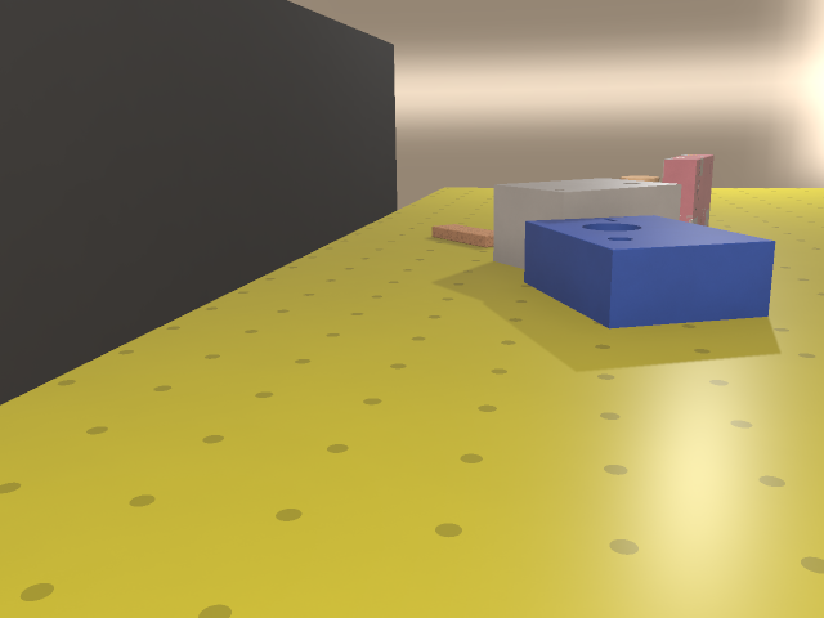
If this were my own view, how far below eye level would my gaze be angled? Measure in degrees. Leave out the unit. 14
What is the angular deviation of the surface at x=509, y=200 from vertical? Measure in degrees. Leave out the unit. 0
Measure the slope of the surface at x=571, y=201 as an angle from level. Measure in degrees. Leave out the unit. 90
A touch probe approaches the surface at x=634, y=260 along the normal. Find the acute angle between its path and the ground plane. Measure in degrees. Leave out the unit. 0
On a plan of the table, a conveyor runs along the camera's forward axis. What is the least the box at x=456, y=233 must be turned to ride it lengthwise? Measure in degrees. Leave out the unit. 32
